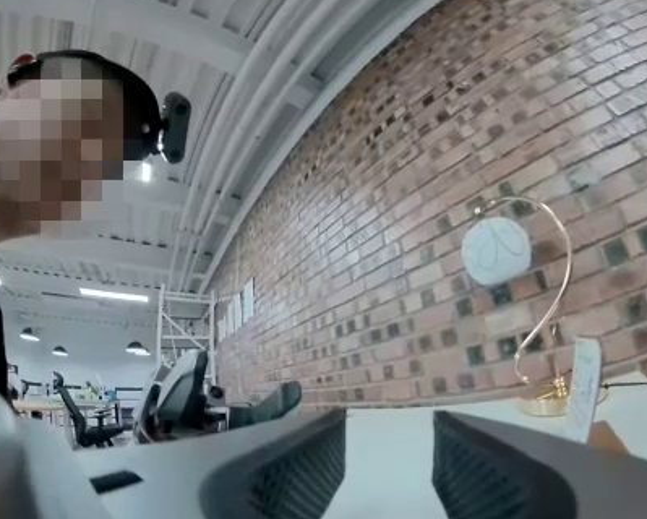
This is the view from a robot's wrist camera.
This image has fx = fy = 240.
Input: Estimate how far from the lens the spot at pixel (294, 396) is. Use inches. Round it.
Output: 8 inches, roughly.
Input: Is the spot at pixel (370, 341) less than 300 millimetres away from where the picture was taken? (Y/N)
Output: N.
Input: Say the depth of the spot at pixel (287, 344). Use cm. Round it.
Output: Looks like 125 centimetres.
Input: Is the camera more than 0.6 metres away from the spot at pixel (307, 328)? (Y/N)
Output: Y.
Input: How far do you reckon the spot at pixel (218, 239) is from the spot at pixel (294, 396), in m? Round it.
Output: Close to 3.68 metres.
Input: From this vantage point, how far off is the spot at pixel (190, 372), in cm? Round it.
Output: Depth: 17 centimetres.
